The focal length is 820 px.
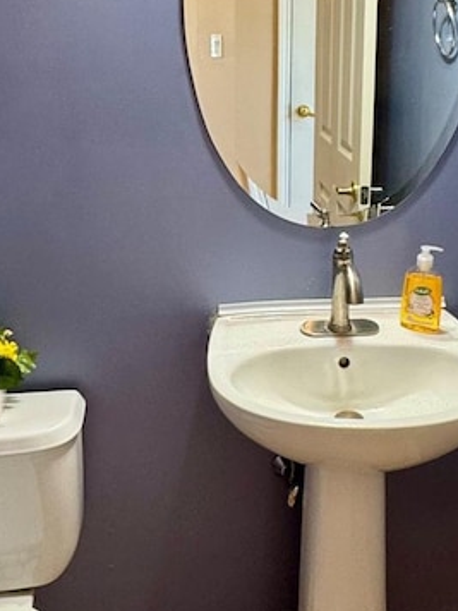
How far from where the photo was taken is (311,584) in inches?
64.6

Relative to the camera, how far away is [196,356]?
1.69 metres

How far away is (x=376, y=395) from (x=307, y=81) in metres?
0.61

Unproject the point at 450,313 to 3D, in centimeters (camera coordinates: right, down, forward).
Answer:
(45, 1, 169)

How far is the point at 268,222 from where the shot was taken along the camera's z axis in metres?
1.60

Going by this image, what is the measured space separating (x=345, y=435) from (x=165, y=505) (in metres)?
0.63

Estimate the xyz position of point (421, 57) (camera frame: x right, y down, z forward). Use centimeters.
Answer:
(37, -48, 153)

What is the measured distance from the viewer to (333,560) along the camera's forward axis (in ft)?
5.24

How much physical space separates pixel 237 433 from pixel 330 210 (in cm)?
50

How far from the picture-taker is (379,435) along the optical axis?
4.30ft

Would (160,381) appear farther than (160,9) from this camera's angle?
Yes

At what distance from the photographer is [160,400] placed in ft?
5.65

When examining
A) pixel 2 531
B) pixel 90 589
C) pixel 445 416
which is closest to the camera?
pixel 445 416

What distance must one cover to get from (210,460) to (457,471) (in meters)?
0.53

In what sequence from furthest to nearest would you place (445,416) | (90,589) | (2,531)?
(90,589) → (2,531) → (445,416)

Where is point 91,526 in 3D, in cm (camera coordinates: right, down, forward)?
(-29, 45, 181)

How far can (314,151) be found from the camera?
1571mm

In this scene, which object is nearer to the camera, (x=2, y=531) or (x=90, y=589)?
(x=2, y=531)

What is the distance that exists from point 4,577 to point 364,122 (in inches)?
43.0

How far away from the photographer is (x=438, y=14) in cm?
150

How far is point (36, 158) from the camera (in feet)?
4.99

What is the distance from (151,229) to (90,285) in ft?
0.54
